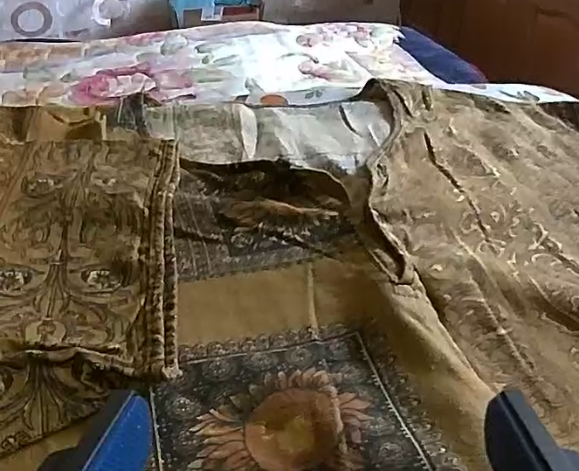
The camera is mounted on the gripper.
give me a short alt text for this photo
golden-brown patterned garments spread over a floral bedcover, seen between two gripper fingers.

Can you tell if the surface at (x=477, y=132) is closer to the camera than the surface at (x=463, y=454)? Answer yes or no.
No.

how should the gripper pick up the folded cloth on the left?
pinch it gently by the thick folded edge and lift slowly so it doesn't come unfolded.

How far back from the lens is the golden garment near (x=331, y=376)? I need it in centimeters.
19.1

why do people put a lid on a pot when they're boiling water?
it keeps the heat in so the water boils faster.

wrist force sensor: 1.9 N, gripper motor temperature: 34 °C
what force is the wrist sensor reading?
1.9 N

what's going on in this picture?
some brownish-gold patterned clothing is laid out on top of a pale floral cover, with the gripper's two fingers showing at the bottom corners.

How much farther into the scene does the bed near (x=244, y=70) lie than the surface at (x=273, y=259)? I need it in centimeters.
89.5

